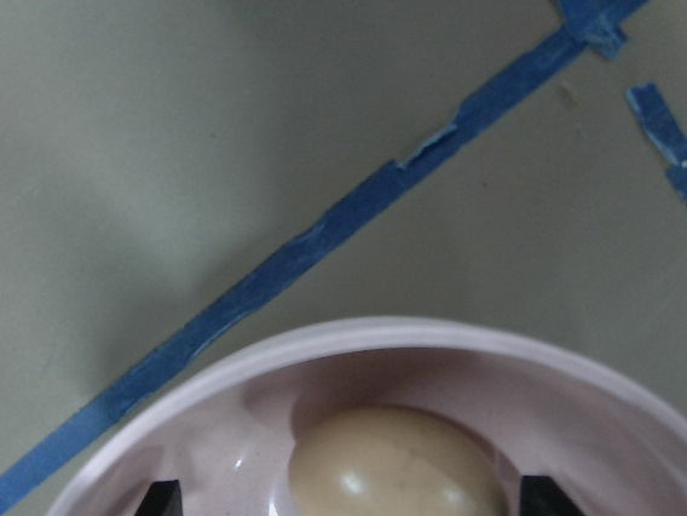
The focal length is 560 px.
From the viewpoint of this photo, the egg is 5.6 inches away.
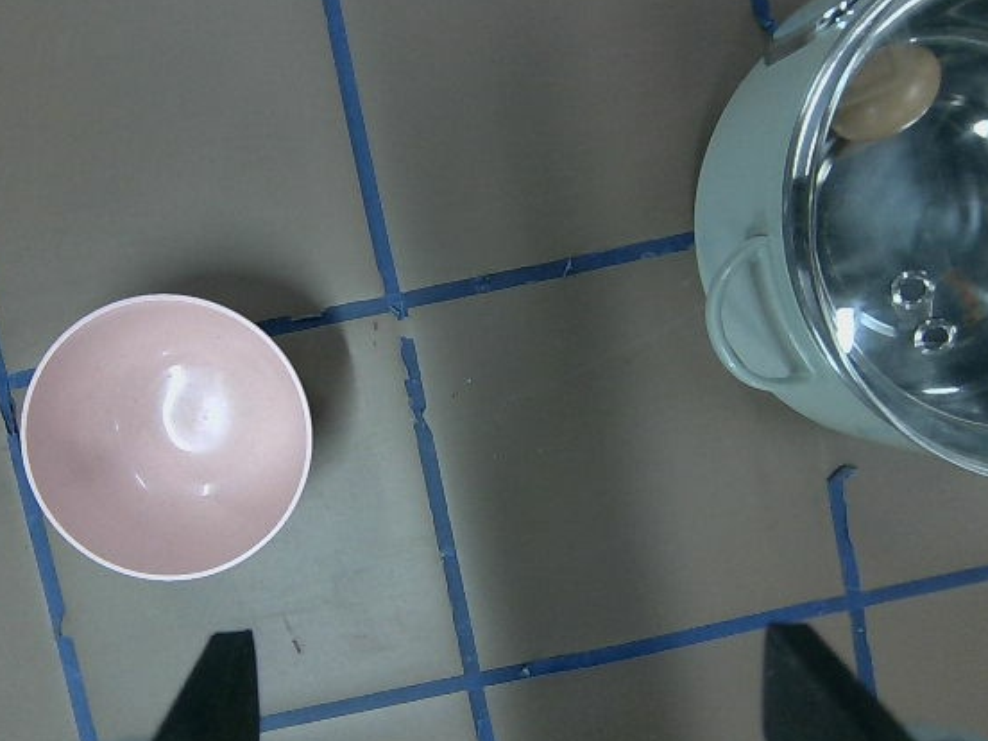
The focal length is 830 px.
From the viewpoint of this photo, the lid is 17.7 inches away.
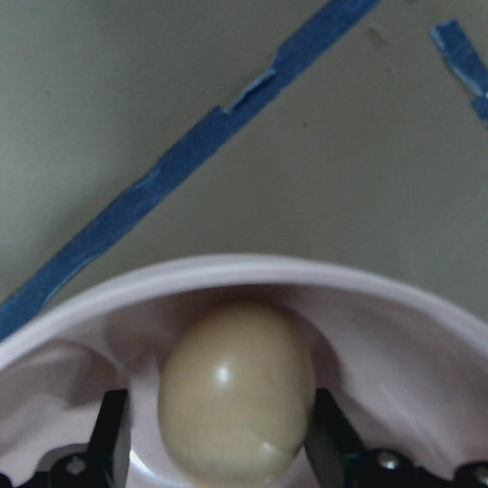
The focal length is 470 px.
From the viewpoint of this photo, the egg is 4.8 inches away.
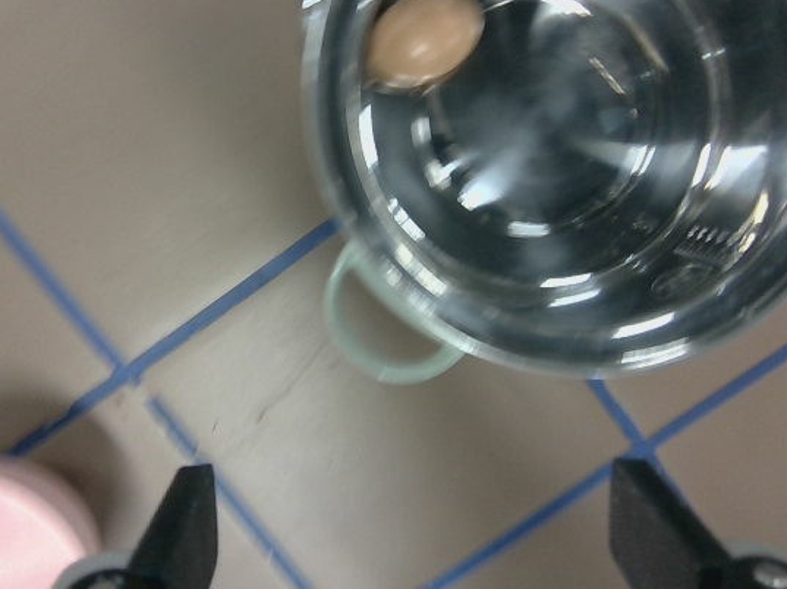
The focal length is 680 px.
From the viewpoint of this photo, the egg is 13.3 inches away.
